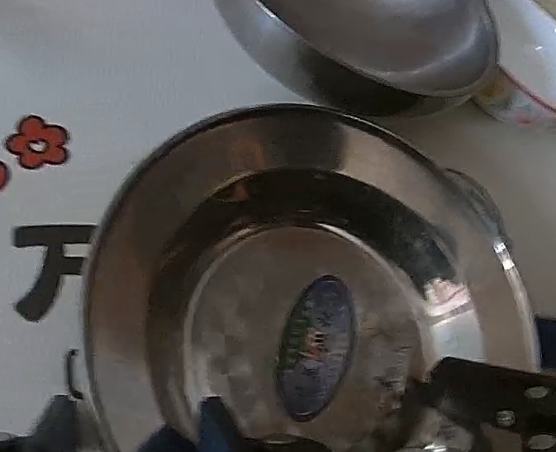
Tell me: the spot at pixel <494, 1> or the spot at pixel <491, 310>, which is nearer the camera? The spot at pixel <491, 310>.
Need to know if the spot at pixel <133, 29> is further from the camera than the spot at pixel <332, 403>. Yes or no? Yes.
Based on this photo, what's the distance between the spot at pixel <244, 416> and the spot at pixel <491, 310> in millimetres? 94 millimetres.
